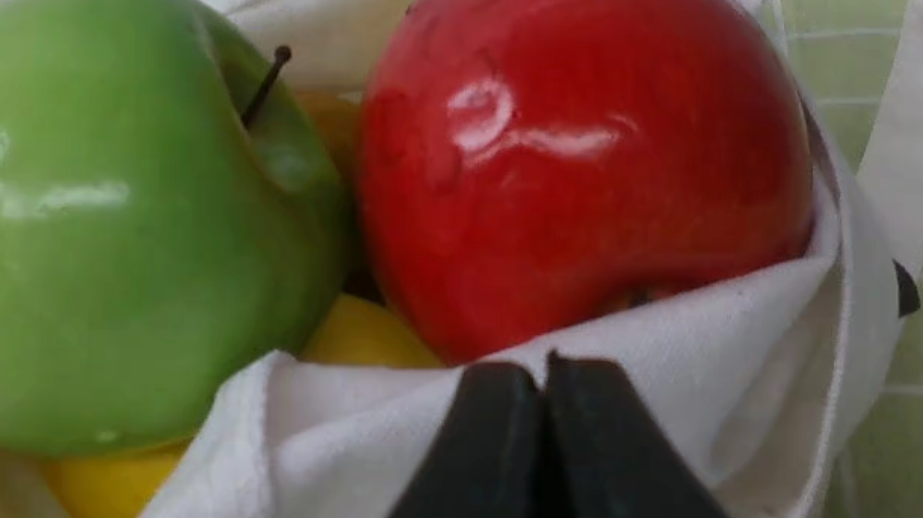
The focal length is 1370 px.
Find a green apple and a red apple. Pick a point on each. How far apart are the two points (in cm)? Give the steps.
Green apple: pixel (109, 237), depth ~ 20.9 cm
Red apple: pixel (585, 147), depth ~ 20.6 cm
Difference in the image plane ~ 7.4 cm
Depth difference = 20.9 - 20.6 = 0.3 cm
Straight-line distance = sqrt(difference in the image plane**2 + depth difference**2) = sqrt(7.4**2 + 0.3**2) = 7.4 cm
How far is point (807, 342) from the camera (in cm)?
23.6
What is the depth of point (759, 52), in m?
0.219
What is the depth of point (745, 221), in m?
0.215
